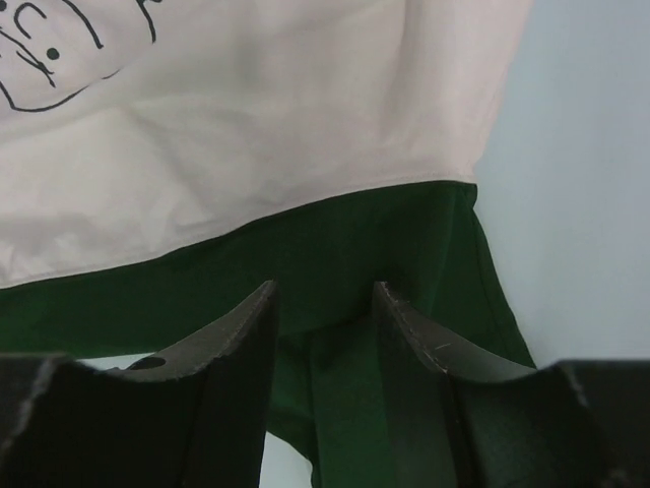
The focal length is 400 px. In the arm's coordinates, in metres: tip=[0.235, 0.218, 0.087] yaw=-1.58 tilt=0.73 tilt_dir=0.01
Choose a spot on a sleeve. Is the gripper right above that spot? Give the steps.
Sleeve: at (397, 244)
Spot straight below the gripper: (331, 258)
Gap right in the image ~ 0.037 m
Gap up in the image ~ 0.007 m
Image right, in the arm's axes = (cos(yaw), sin(yaw)) = (cos(-1.58), sin(-1.58)) = (-0.009, -1.000)
Image up, in the arm's axes = (-sin(yaw), cos(yaw)) = (1.000, -0.009)
Move = gap right * image right + gap up * image up = 0.037 * (-0.009, -1.000) + 0.007 * (1.000, -0.009) = (0.007, -0.037) m
Goal = tip + move = (0.235, 0.218) + (0.007, -0.037) = (0.242, 0.181) m
Distance to move = sqrt(0.007**2 + (-0.037)**2) = 0.038 m
Lined up (within 0.02 m)? 0.038 >= 0.02, so no
